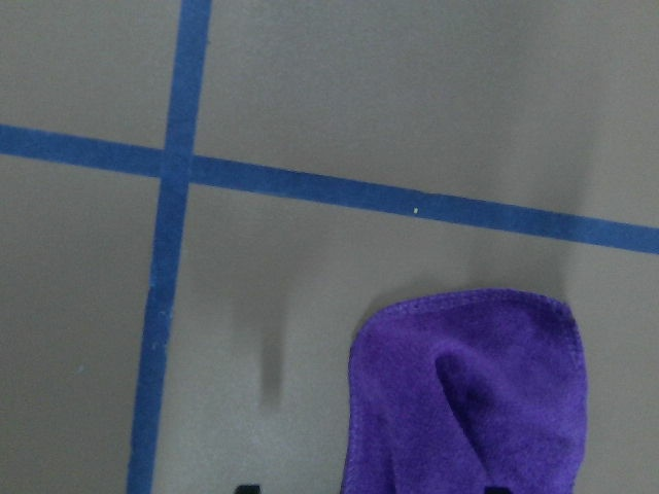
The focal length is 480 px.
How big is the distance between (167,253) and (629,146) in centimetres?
17.7

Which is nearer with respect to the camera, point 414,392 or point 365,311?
point 414,392

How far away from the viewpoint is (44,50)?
0.16 m

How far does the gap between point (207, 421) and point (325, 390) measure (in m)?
0.05

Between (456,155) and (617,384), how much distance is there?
117 mm

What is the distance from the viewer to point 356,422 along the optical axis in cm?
18.3

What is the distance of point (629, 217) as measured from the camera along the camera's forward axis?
0.603ft

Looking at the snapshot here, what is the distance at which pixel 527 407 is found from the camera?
6.70 inches

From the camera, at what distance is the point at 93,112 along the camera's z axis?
164mm

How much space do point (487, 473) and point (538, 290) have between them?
7.5 cm

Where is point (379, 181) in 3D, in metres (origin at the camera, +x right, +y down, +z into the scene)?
(0.018, -0.023, 0.175)

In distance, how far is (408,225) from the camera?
7.00 inches

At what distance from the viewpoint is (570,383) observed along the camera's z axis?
0.601 ft

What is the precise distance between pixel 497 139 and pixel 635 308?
0.294 feet

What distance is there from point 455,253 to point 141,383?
128 mm

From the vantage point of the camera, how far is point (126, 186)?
168 mm

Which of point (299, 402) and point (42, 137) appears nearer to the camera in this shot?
point (42, 137)

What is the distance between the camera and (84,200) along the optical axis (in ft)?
0.55

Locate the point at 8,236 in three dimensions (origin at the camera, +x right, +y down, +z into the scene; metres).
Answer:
(-0.114, -0.003, 0.168)

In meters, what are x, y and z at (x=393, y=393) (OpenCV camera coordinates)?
(0.022, 0.051, 0.164)
